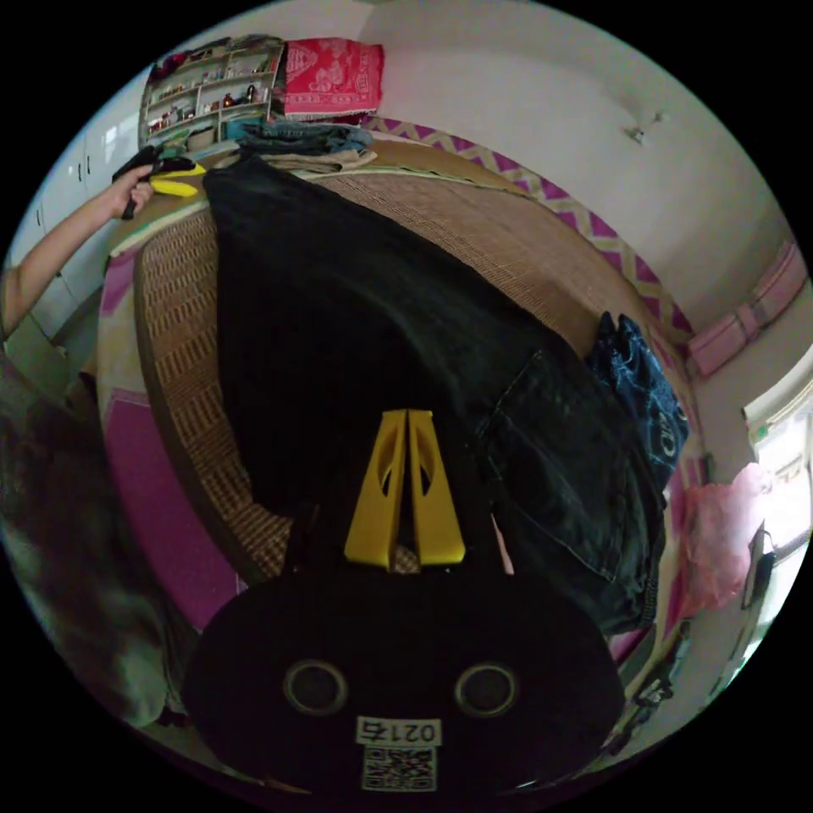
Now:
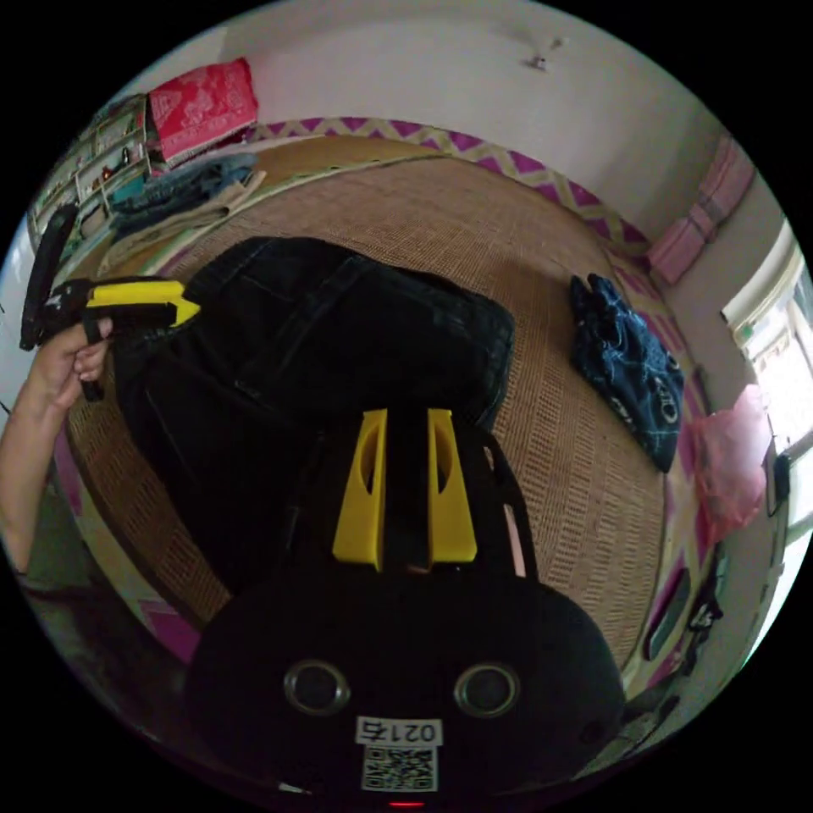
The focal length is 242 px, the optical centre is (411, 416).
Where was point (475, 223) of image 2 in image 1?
[534, 250]
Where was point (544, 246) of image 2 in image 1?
[589, 290]
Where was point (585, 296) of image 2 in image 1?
[611, 328]
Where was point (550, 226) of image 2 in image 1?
[603, 282]
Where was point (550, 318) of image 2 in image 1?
[573, 328]
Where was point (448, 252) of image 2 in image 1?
[503, 256]
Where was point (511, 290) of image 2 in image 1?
[546, 297]
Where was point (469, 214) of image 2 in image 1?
[532, 243]
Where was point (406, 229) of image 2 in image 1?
[476, 231]
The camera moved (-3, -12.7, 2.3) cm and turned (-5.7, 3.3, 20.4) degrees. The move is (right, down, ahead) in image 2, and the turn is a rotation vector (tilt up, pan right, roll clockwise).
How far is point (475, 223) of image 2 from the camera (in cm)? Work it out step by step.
In image 1: (534, 250)
Lens distortion: too large to triangulate
Depth ≈ 45.0 cm
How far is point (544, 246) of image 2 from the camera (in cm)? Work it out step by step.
In image 1: (589, 290)
Lens distortion: too large to triangulate
Depth ≈ 49.5 cm
